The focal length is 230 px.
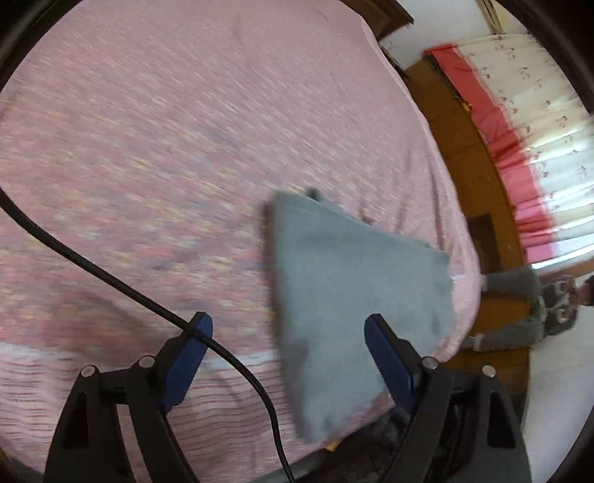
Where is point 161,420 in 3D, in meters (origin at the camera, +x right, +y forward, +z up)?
(-0.036, 0.042, -0.047)

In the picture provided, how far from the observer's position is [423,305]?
34.1 cm

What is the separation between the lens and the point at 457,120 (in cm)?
137.9

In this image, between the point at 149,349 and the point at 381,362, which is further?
the point at 149,349

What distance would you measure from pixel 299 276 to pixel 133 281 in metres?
0.143

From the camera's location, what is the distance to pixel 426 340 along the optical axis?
340mm

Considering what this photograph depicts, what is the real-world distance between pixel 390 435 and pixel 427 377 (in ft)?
1.051

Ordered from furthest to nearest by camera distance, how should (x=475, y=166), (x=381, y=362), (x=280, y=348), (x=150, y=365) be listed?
1. (x=475, y=166)
2. (x=280, y=348)
3. (x=381, y=362)
4. (x=150, y=365)

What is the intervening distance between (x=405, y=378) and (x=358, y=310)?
0.183 meters

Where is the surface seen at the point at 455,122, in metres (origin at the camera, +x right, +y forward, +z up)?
(1.493, 1.397, 1.158)

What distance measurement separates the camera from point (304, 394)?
192 mm

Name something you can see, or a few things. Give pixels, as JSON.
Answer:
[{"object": "black cable", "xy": [111, 279]}]

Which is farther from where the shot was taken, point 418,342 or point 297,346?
point 418,342

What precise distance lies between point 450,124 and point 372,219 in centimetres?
206.2

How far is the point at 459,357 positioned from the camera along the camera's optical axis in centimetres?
112.1

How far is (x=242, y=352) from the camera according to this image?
177 mm

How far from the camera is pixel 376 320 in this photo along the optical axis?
0.331ft

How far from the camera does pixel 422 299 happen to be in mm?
342
